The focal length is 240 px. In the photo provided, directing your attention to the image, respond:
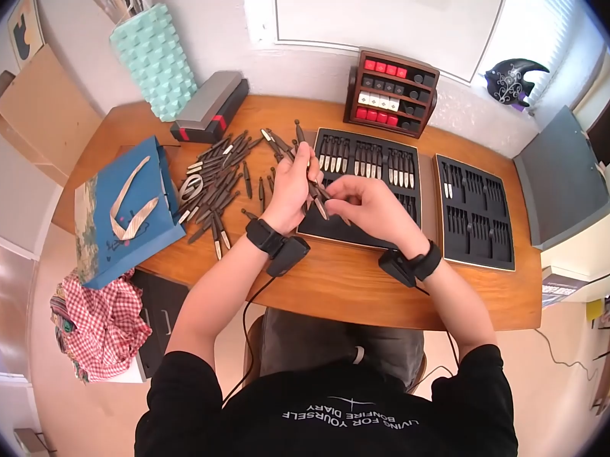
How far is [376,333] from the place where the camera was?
525mm

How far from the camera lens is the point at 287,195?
32.4 cm

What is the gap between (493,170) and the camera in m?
0.457

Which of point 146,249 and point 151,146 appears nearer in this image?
point 146,249

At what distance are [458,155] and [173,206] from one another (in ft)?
2.195

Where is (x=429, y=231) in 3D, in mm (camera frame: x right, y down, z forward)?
(235, 6, 400)

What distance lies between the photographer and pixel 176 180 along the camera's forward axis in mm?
446

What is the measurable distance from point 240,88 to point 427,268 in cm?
56.8

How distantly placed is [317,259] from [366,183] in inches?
6.30

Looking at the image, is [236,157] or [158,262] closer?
[158,262]

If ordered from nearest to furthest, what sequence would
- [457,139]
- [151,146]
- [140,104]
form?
[151,146] < [457,139] < [140,104]

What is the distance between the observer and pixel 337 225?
39.1cm

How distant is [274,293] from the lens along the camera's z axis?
1.209 ft

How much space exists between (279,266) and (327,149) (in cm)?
25.6

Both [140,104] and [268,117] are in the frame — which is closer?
[268,117]

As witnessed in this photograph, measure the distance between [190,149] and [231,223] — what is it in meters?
0.223

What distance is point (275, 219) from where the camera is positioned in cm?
33.0

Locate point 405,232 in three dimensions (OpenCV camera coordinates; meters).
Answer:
(0.132, 0.005, 0.290)

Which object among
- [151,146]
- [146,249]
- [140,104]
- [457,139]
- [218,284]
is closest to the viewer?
[218,284]

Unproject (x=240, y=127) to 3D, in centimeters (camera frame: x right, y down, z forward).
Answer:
(-14.9, -23.5, 49.6)

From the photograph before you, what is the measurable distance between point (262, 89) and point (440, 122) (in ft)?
1.611

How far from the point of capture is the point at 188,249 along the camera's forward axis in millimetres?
393

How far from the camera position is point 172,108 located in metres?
0.471
